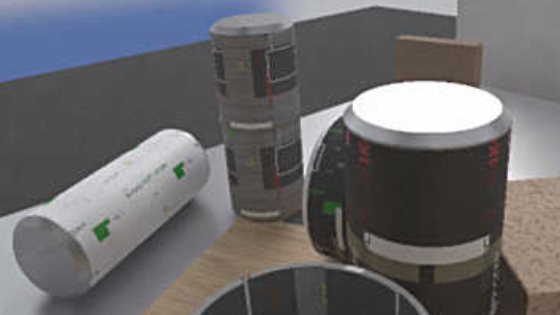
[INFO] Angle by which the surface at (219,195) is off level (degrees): 0
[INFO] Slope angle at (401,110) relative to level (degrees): 0
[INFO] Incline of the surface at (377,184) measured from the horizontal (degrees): 90
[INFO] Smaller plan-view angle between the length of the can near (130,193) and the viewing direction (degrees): 26
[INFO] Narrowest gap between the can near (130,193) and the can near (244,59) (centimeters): 2.0
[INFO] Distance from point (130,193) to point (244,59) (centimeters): 10.6
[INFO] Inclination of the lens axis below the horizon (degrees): 25
